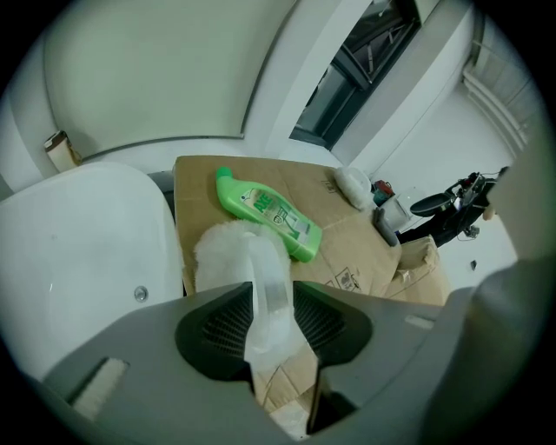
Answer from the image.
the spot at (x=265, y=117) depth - 411 mm.
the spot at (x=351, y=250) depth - 302 mm.
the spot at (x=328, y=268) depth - 250 mm.
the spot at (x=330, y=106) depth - 890 mm.
